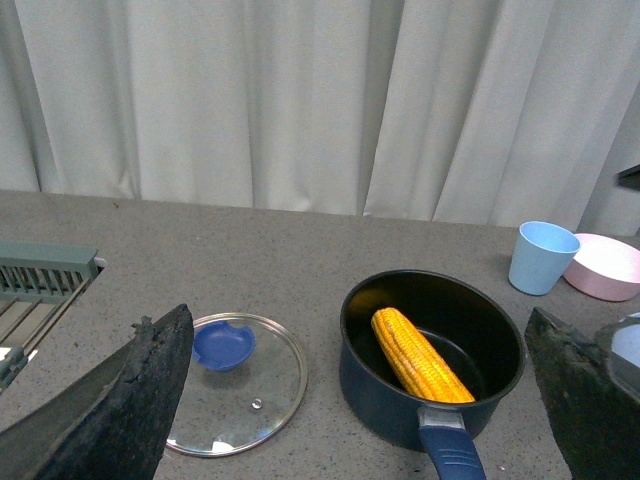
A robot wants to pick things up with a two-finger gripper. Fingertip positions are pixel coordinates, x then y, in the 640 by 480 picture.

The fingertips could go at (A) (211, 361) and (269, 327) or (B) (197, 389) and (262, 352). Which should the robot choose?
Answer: B

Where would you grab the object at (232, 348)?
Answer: [[192, 370], [266, 359]]

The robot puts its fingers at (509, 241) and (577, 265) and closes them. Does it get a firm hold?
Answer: Yes

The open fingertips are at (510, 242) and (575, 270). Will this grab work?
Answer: Yes

